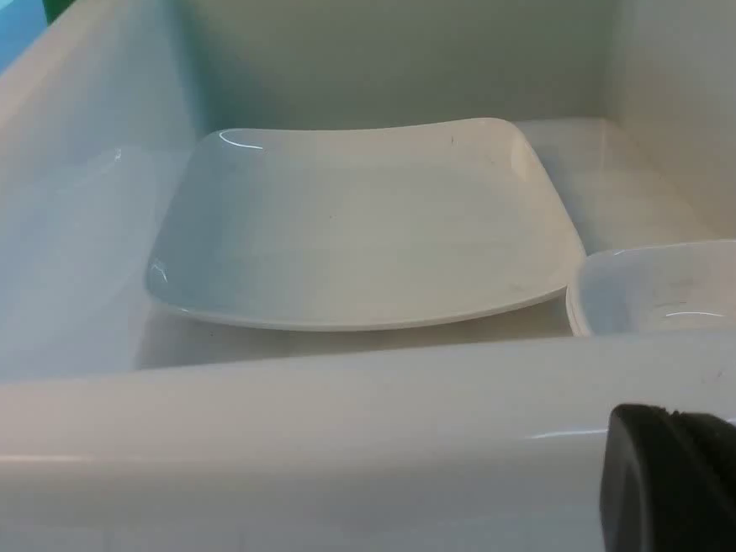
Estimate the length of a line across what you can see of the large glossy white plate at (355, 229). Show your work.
Actual size ~ 24.0 cm
Edges: (158, 235), (569, 218)
Size in pixels = sqrt((569 - 158)**2 + (235 - 218)**2) = 411 px
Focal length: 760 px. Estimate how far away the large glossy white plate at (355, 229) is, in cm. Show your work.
Distance = focal length * actual size / size in pixels = 760 * 24.0 / 411 = 44.4 cm
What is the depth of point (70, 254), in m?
0.321
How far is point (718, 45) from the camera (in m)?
0.427
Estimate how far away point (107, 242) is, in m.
0.363
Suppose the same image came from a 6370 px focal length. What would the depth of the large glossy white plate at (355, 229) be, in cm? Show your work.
Distance = focal length * actual size / size in pixels = 6370 * 24.0 / 411 = 372.0 cm
